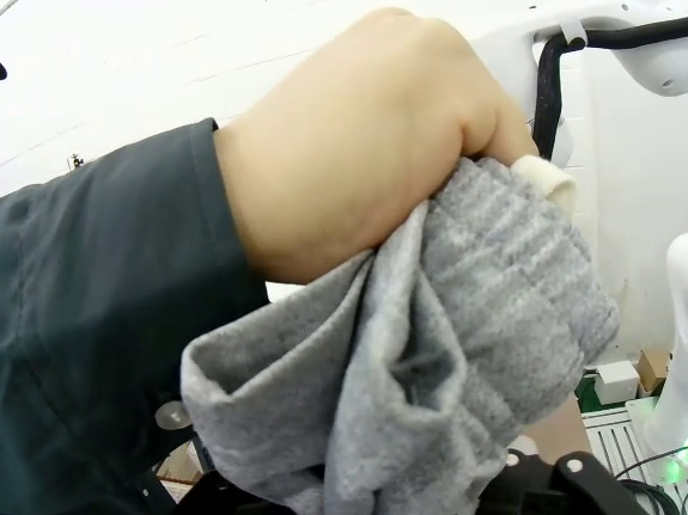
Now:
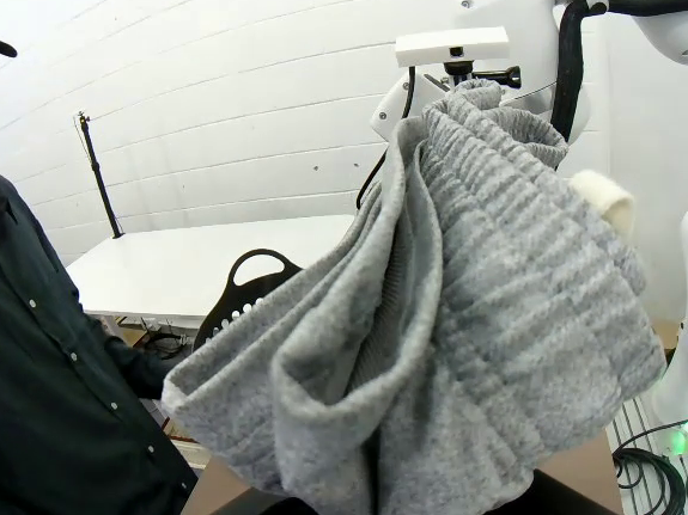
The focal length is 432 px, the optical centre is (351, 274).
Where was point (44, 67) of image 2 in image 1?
[39, 107]
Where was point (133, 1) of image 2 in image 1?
[126, 44]
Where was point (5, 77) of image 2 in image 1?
[0, 115]
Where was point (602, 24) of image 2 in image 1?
[585, 59]
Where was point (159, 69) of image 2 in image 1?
[152, 113]
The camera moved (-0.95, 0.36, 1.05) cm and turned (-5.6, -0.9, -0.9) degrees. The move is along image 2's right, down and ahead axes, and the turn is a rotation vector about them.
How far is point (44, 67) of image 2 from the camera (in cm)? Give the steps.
Match in image 1: (39, 107)
Lens distortion: too large to triangulate
Estimated depth ≈ 165.9 cm
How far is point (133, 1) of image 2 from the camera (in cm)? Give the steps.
Match in image 1: (126, 44)
Lens distortion: too large to triangulate
Estimated depth ≈ 145.3 cm
